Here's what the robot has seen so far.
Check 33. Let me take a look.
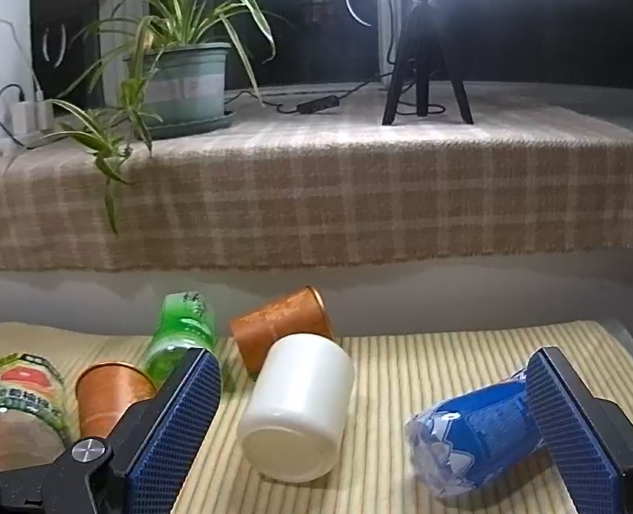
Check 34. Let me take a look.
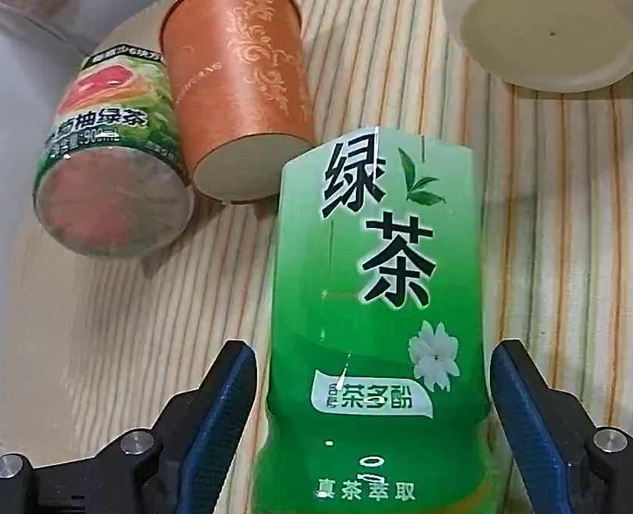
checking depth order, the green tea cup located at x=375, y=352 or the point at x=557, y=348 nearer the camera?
The green tea cup located at x=375, y=352
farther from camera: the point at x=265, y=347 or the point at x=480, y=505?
The point at x=265, y=347
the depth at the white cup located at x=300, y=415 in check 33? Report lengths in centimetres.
28.9 cm
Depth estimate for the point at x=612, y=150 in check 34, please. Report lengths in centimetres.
12.7 cm
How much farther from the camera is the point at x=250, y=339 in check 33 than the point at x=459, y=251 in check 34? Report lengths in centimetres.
29.9 cm
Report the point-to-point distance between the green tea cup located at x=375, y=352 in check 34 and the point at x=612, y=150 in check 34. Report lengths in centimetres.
10.2 cm
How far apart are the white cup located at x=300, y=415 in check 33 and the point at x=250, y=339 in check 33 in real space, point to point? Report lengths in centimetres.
13.2 cm
